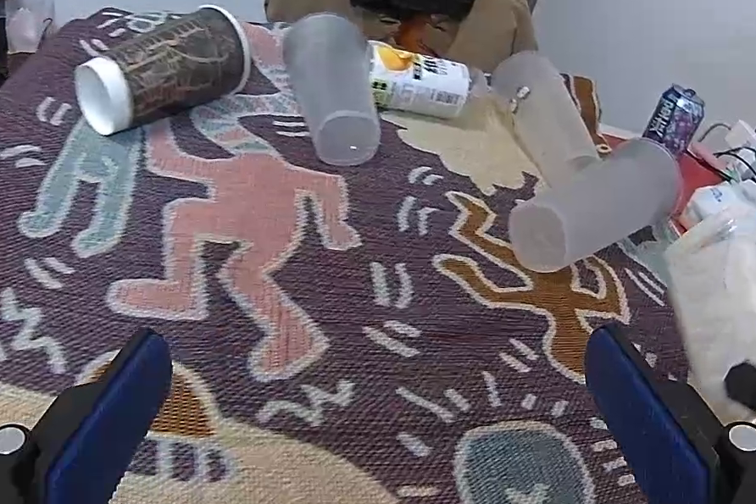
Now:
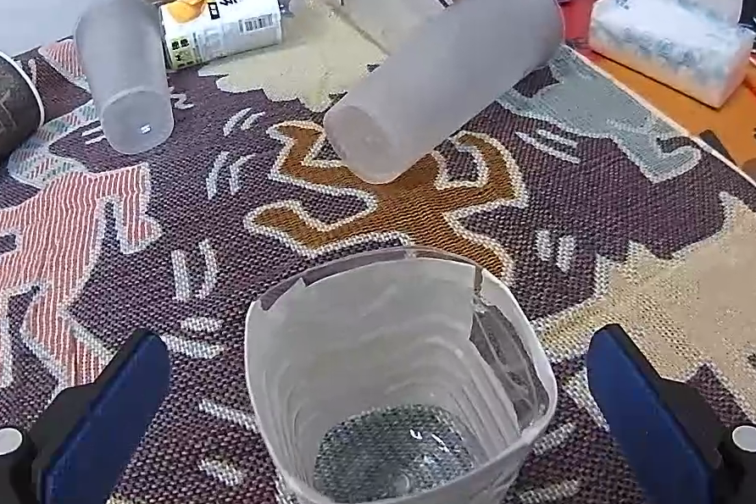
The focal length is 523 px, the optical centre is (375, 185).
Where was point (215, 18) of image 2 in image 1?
[416, 78]
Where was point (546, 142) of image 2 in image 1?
[643, 283]
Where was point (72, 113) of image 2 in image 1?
[258, 97]
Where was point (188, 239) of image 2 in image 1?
[385, 257]
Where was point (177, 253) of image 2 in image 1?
[376, 265]
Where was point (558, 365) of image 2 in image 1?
hidden
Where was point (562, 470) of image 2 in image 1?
[633, 500]
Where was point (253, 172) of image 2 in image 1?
[437, 224]
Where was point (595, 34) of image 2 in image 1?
[688, 212]
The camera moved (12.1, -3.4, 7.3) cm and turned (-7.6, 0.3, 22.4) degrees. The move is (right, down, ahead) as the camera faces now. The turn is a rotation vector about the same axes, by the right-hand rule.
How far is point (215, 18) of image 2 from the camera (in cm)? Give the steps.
Same point in image 1: (416, 78)
Lens distortion: too large to triangulate
Depth ~ 42.5 cm
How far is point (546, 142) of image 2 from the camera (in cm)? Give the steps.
Same point in image 1: (643, 283)
Lens distortion: too large to triangulate
Depth ~ 33.7 cm
